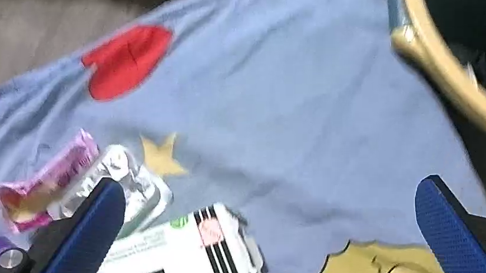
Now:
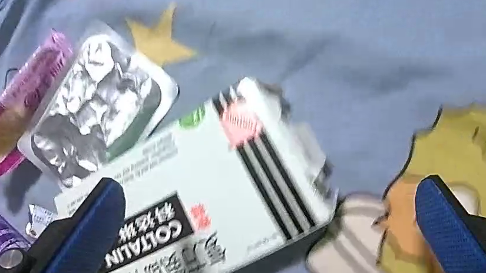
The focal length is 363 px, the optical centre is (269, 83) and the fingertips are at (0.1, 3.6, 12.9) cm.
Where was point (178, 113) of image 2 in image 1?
[170, 216]
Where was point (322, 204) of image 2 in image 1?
out of view
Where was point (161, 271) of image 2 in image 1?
out of view
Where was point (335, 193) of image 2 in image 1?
out of view
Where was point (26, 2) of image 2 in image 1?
[60, 93]
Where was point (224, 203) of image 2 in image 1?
out of view
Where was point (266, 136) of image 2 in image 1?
[225, 244]
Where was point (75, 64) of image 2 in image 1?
[99, 163]
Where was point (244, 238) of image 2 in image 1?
out of view
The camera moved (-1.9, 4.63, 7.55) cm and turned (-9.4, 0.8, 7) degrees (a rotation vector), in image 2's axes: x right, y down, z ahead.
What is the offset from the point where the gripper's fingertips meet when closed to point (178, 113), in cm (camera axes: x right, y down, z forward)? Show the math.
Match in image 1: (170, 216)
Lens distortion: too large to triangulate
Estimated depth ≈ 18.2 cm
Right of the camera = (x − centre x) × depth / focal length = (178 − 269) × 18.2 / 363 = -4.6 cm
Down from the camera = (y − centre y) × depth / focal length = (113 − 83) × 18.2 / 363 = 1.5 cm
From the fingertips = (right, down, depth) − fingertips = (-4.6, 1.5, 18.2) − (0.1, 3.6, 12.9) = (-4.7, -2.1, 5.3) cm
Would the fingertips close on that exact spot? no
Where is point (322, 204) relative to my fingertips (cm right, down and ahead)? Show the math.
Match in image 1: out of view, so can't triangulate
Estimated depth ≈ 13.7 cm
Right of the camera ≈ 2.1 cm
Down from the camera ≈ 4.8 cm
From the fingertips = (right, down, depth) − fingertips = (2.1, 4.8, 13.7) − (0.1, 3.6, 12.9) = (2.0, 1.2, 0.8) cm
Would the fingertips close on that exact spot? maybe
